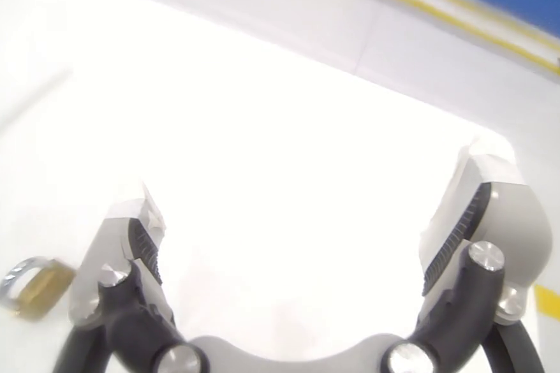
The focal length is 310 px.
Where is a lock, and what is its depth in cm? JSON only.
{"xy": [46, 287], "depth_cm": 20.9}
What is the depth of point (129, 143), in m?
0.311
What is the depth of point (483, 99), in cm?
155.4
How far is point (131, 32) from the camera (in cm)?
39.0
